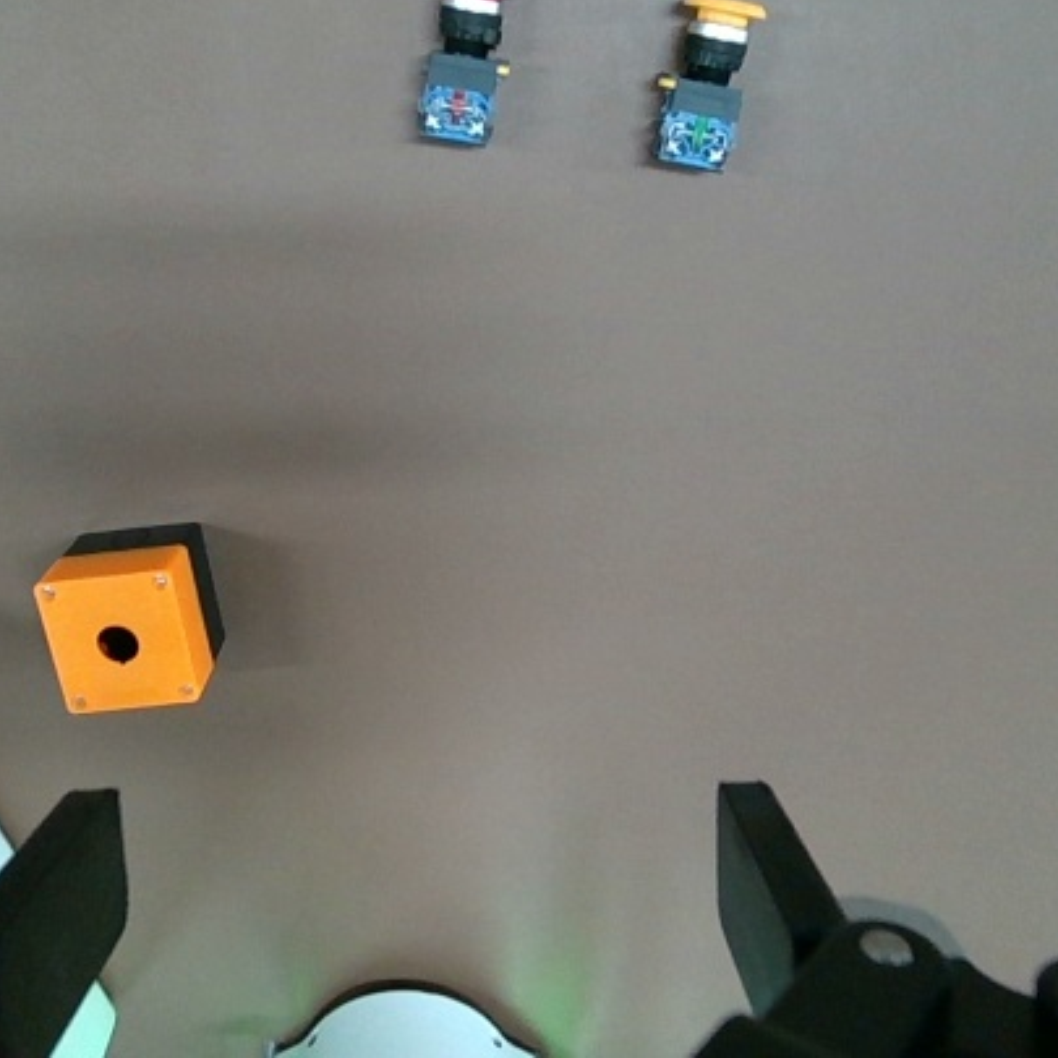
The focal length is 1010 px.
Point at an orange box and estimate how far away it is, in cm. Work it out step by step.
Pixel: (124, 617)
Opposite edges: (112, 530), (148, 710)
Apparent size = sqrt((148 - 112)^2 + (710 - 530)^2) = 184 px
True size ≈ 10.0 cm
Depth = focal length * true size / apparent size = 1010 * 10.0 / 184 = 54.9 cm
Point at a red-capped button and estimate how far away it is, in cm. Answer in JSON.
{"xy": [468, 50], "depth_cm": 47.1}
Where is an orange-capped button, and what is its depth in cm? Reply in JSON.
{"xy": [709, 79], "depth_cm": 47.9}
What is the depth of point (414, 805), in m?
0.630
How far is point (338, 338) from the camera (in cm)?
53.5
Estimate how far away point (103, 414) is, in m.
0.546
